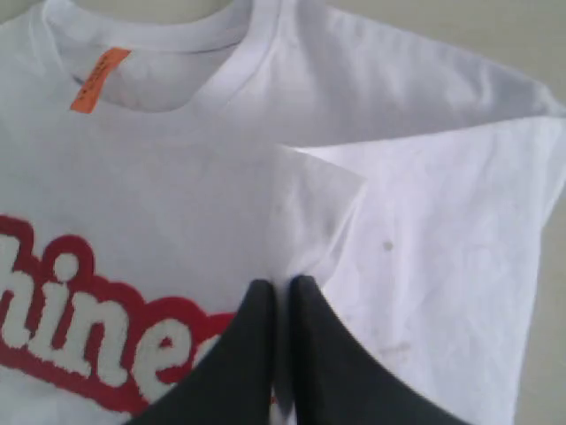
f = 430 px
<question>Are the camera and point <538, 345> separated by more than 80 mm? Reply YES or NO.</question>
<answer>YES</answer>
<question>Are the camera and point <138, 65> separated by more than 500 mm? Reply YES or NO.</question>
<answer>NO</answer>
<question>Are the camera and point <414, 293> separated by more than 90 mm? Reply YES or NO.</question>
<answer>YES</answer>
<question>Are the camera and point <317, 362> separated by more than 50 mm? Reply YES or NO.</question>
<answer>YES</answer>
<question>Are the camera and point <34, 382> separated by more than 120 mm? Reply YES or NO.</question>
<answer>YES</answer>
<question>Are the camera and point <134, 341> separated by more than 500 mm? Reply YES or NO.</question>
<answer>NO</answer>
